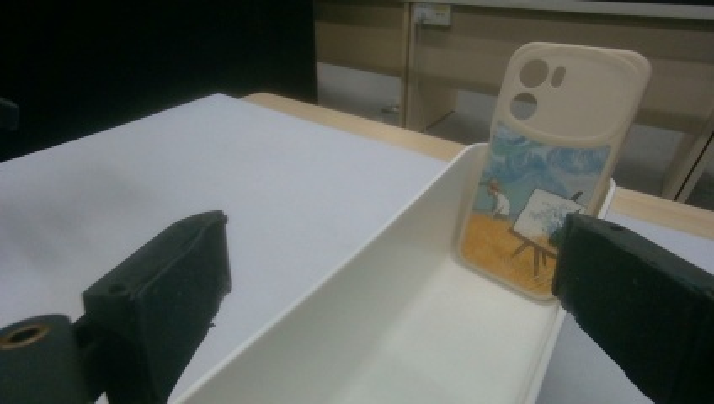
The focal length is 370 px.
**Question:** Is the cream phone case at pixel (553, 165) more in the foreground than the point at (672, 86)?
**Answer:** yep

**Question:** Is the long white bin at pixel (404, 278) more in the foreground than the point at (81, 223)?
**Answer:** yep

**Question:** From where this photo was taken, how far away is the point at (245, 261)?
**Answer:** 31.7 cm

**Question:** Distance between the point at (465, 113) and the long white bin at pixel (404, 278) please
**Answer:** 226.6 cm

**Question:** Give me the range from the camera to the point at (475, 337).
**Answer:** 24.7 cm

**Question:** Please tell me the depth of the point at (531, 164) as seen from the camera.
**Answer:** 24.9 cm

